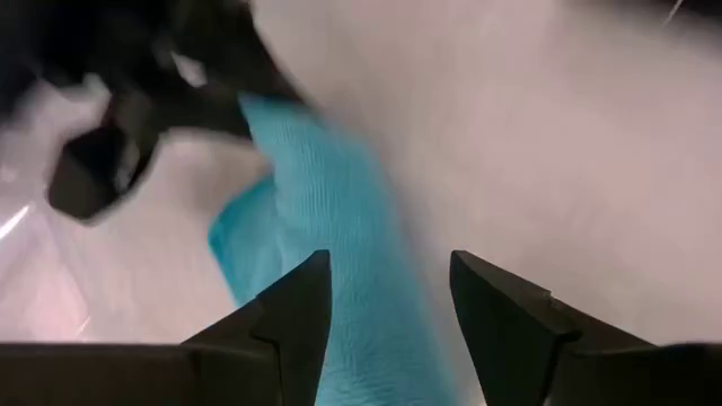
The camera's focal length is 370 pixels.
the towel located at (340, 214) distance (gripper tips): 2.6 in
